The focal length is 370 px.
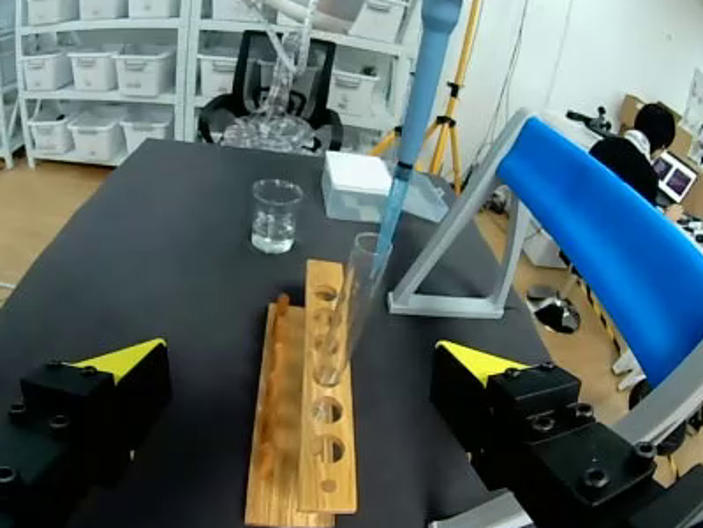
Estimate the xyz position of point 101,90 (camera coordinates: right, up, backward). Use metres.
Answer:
(-1.347, 0.917, -1.518)

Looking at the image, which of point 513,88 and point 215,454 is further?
point 513,88

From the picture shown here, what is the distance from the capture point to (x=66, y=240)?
40.3 centimetres

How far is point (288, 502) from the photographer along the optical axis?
243 millimetres

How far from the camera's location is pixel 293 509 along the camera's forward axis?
0.785 ft

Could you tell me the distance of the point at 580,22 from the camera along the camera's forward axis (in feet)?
6.439

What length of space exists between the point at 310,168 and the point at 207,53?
4.390ft

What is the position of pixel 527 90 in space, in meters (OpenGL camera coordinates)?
(1.328, 1.197, -2.280)

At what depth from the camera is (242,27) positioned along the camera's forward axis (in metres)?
1.447

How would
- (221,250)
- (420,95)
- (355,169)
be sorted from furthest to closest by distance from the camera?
(355,169) → (221,250) → (420,95)

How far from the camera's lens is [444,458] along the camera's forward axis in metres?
0.313

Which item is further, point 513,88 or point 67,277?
point 513,88

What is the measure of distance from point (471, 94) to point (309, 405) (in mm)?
2521

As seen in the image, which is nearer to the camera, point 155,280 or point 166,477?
point 166,477

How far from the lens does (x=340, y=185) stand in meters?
0.564

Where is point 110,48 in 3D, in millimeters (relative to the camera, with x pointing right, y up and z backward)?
(-1356, 1205, -1519)

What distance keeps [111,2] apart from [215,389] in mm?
2009

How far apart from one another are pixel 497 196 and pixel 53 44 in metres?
3.455

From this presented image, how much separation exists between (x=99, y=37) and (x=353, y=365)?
249.9 centimetres

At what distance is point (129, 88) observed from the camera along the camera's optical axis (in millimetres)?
1531

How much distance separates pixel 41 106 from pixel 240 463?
266.9 centimetres

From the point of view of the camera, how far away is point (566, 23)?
1.972 m

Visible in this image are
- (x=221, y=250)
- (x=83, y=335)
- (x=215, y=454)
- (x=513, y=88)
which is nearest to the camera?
(x=215, y=454)
